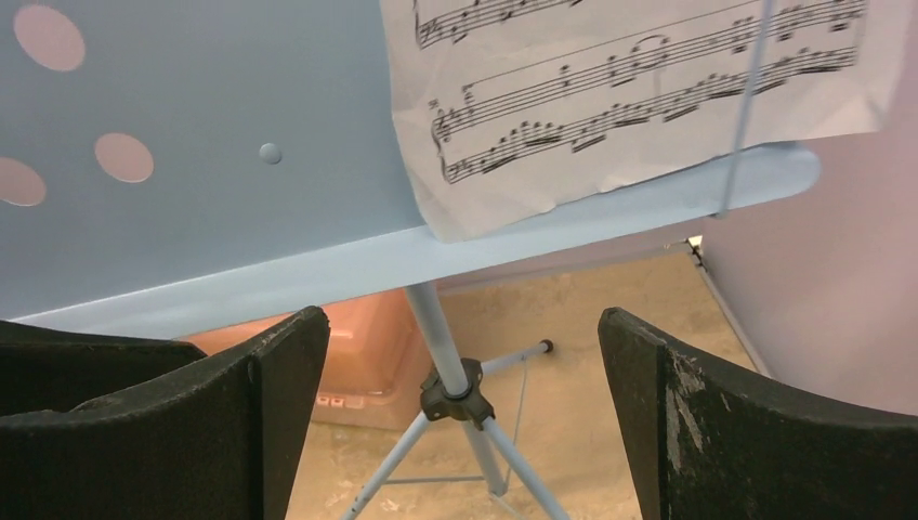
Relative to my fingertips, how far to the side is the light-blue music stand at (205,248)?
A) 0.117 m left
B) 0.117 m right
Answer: A) 0.117 m left
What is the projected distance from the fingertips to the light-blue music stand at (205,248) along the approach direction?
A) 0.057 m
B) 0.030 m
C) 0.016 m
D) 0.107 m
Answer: A) 0.057 m
